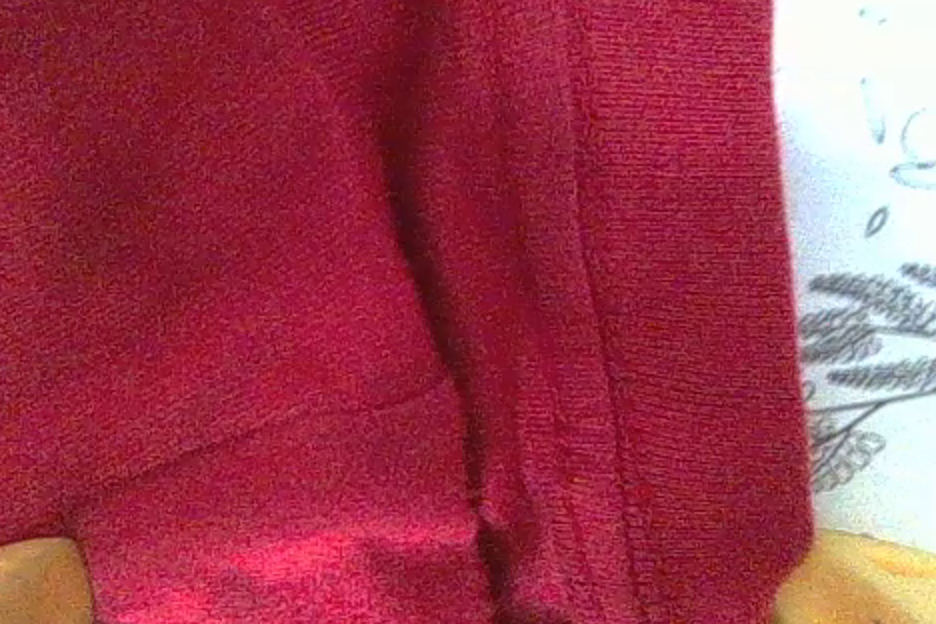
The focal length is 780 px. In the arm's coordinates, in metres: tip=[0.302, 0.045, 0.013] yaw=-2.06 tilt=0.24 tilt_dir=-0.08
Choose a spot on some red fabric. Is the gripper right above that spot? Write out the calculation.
Red fabric: at (279, 203)
Spot straight below the gripper: (431, 556)
Offset right in the picture ≈ -0.018 m
Offset up in the picture ≈ 0.044 m
Picture right, in the arm's axes = (cos(yaw), sin(yaw)) = (cos(-2.06), sin(-2.06)) = (-0.470, -0.883)
Picture up, in the arm's axes = (-sin(yaw), cos(yaw)) = (0.883, -0.470)
Move = offset right × picture right + offset up × picture up = -0.018 × (-0.470, -0.883) + 0.044 × (0.883, -0.470) = (0.047, -0.005) m
Goal = tip + move = (0.302, 0.045) + (0.047, -0.005) = (0.349, 0.040) m
Length of the move = √(0.047² + (-0.005)²) = 0.047 m
Lined up (within 0.02 m)? 0.047 ≥ 0.02, so no
